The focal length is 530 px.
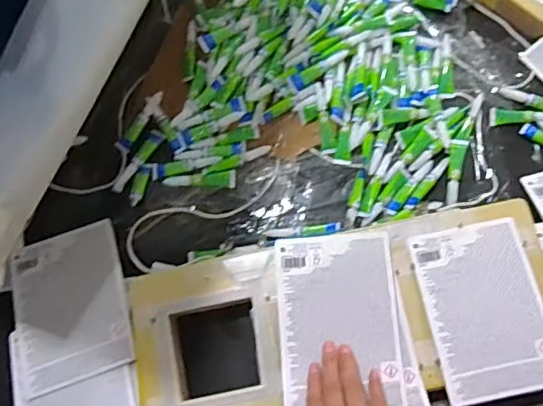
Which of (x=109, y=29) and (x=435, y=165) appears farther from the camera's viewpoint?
(x=435, y=165)

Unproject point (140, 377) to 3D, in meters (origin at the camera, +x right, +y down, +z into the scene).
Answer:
(-0.128, 0.173, 0.543)

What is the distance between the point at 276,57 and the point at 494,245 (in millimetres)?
329

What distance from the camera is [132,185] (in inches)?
24.89

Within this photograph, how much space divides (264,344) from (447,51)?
0.412 m

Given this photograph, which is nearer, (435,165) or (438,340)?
(438,340)

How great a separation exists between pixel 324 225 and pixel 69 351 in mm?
297

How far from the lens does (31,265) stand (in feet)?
2.034

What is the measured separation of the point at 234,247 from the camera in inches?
23.06

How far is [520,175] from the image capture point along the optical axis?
594 millimetres

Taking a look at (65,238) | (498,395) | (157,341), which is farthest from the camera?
(65,238)

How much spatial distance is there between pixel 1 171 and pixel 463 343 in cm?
45.3

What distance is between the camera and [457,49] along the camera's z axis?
0.641 metres

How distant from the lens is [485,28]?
653 millimetres

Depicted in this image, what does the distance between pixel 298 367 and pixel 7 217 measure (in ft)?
0.966

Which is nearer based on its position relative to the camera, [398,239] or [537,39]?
[398,239]

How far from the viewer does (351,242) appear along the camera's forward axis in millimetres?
533

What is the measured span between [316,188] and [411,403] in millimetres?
251

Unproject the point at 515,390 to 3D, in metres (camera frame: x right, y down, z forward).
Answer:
(0.233, 0.178, 0.492)

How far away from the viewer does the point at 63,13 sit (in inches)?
20.19

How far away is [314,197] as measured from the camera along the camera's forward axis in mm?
612

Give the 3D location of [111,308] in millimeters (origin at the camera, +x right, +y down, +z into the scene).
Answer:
(-166, 110, 576)

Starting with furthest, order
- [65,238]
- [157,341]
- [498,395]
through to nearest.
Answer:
[65,238], [157,341], [498,395]
